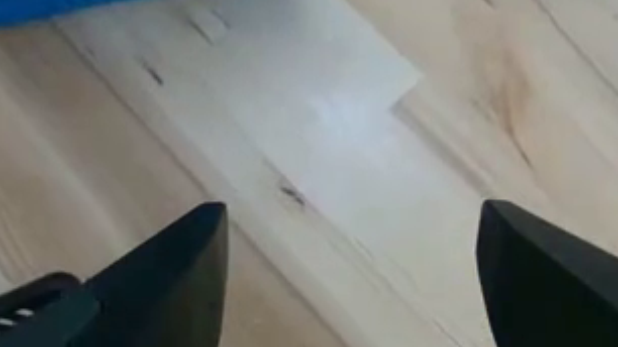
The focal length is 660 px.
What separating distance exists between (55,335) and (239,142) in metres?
0.204

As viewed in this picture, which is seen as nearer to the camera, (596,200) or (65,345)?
(65,345)

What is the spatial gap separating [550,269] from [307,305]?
0.177 metres

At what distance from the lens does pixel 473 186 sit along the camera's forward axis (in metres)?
0.263

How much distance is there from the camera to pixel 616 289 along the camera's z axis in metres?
0.075

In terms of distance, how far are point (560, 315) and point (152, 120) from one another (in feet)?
0.695

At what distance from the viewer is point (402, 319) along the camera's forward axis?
0.829ft

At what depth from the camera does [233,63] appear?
0.272 meters

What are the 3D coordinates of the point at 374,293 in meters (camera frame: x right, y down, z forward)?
(0.025, 0.045, 0.255)

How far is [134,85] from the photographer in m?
0.270

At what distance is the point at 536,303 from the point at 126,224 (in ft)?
0.654

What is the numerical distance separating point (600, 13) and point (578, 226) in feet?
0.305

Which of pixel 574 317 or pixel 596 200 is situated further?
pixel 596 200

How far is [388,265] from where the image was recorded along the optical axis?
256 mm

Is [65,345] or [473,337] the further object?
[473,337]

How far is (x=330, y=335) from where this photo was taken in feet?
0.826

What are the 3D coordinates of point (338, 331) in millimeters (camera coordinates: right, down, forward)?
(11, 59, 252)

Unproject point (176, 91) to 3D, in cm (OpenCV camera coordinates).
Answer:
(-5.5, -3.4, 27.0)

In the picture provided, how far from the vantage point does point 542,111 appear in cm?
26.9

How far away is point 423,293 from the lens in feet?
0.835

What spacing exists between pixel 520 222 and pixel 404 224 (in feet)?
0.539
